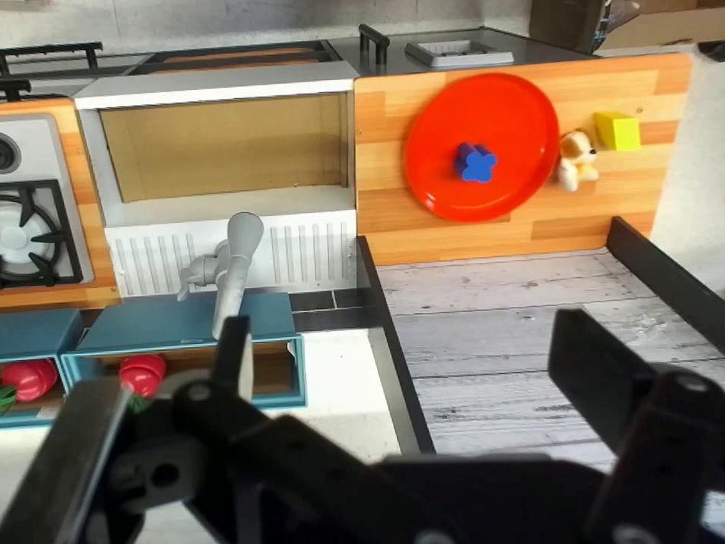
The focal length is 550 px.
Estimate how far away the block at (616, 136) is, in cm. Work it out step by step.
True span: about 4.5 cm
Opposite edges: (616, 112), (616, 150)
Span in pixels = 150 - 112 = 38 px
Depth = focal length * true span / span in pixels = 550 * 4.5 / 38 = 65.1 cm
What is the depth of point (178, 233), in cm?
72.9
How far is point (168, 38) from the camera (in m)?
1.187
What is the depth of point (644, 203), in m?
0.726
